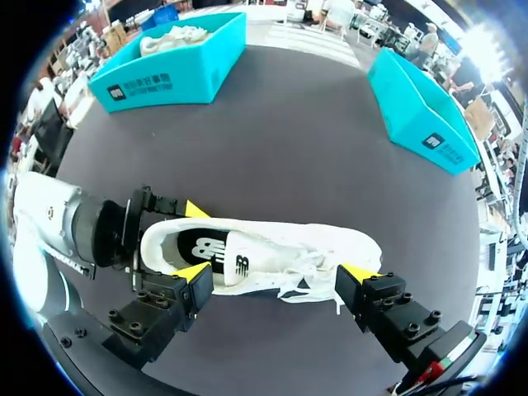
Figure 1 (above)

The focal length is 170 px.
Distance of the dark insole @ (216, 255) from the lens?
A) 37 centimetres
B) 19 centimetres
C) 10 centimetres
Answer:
B) 19 centimetres
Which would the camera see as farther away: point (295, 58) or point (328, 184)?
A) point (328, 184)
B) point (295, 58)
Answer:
B) point (295, 58)
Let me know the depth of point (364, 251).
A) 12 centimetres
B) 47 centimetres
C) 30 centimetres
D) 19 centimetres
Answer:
D) 19 centimetres
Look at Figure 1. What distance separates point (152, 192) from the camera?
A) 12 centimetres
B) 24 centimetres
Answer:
B) 24 centimetres
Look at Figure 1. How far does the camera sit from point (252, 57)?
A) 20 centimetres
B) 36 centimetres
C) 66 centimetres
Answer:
B) 36 centimetres
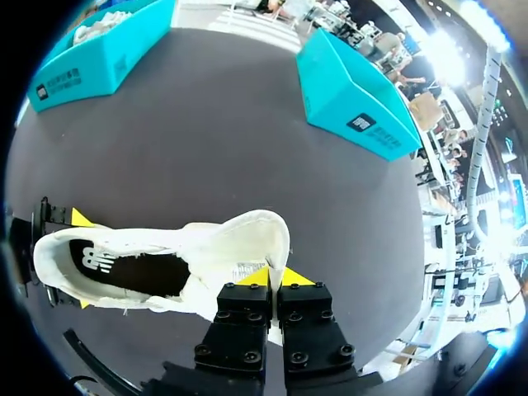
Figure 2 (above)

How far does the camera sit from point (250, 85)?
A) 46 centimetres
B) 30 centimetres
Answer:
B) 30 centimetres
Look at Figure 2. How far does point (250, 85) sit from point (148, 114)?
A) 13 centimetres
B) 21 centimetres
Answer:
B) 21 centimetres
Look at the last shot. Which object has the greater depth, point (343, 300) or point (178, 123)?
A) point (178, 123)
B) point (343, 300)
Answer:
B) point (343, 300)
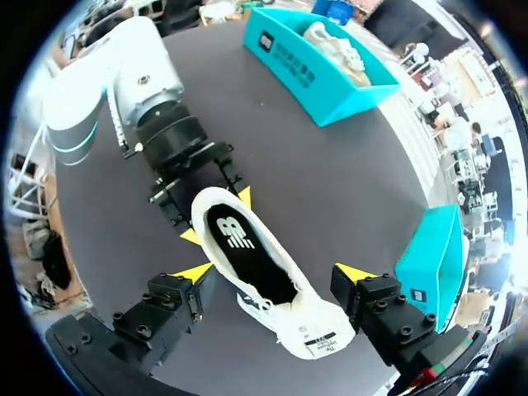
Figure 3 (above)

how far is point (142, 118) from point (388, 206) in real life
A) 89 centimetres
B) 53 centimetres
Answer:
B) 53 centimetres
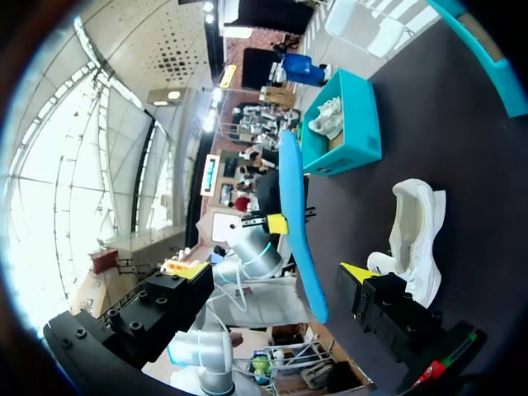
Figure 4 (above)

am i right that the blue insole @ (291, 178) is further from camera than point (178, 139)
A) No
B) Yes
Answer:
A) No
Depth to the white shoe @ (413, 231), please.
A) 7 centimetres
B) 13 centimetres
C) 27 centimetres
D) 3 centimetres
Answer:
C) 27 centimetres
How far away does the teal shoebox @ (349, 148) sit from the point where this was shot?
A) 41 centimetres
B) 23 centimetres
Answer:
A) 41 centimetres
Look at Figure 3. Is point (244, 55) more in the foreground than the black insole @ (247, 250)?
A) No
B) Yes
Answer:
A) No
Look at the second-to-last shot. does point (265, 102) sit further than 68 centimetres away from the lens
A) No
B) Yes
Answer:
A) No
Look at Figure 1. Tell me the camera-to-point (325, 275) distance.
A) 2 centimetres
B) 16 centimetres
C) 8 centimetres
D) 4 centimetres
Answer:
B) 16 centimetres
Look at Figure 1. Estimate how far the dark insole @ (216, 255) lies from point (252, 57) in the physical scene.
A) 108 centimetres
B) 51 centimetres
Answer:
B) 51 centimetres
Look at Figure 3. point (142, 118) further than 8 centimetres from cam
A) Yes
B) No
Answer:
A) Yes
